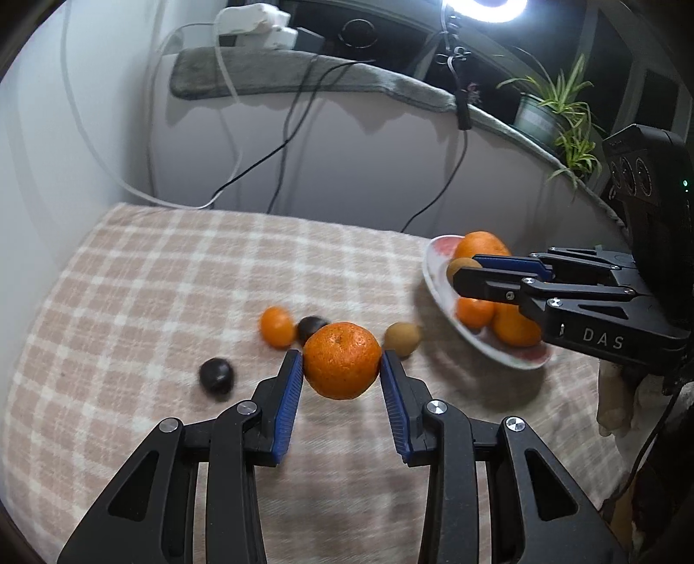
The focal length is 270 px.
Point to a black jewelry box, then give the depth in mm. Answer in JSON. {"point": null, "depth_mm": null}
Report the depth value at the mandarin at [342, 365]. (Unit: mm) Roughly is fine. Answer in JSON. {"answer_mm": 111}
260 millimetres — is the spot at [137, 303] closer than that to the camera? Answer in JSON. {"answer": true}
